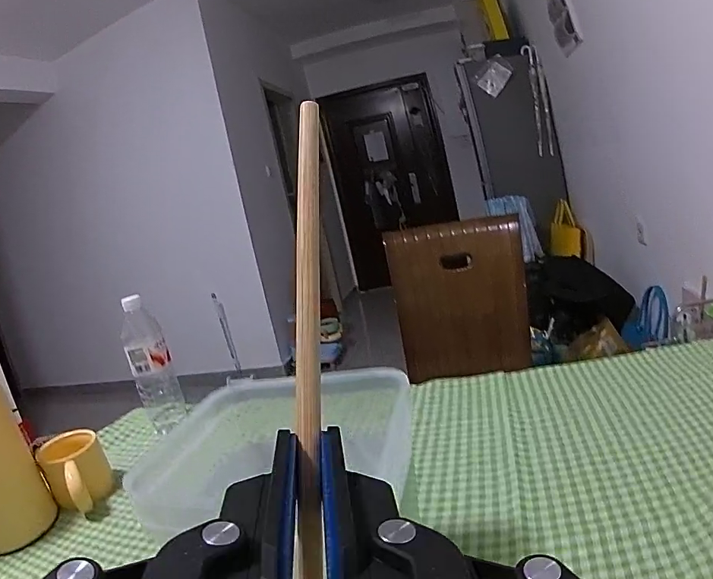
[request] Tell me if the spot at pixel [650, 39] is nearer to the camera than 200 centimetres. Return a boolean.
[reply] True
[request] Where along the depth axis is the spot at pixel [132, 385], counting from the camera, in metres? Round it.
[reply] 3.20 metres.
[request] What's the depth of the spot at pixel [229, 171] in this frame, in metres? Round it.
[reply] 2.71 metres.
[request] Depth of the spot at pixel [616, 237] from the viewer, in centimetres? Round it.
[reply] 200 centimetres.
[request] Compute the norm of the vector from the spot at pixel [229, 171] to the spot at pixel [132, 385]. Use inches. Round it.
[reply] 70 inches.
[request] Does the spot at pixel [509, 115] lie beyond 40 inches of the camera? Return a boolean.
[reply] True
